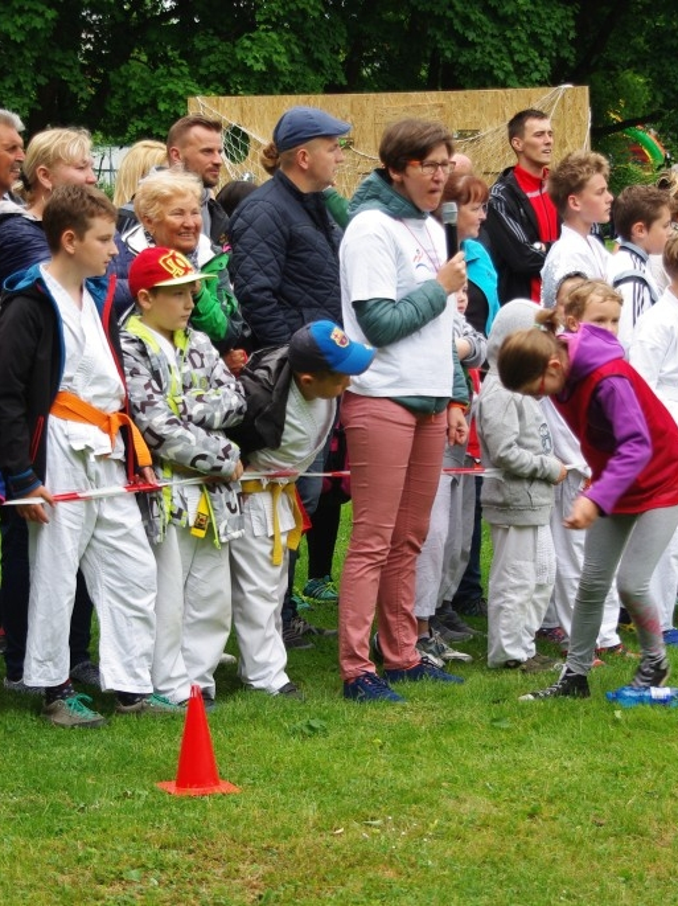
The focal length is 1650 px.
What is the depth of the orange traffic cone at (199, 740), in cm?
582.8
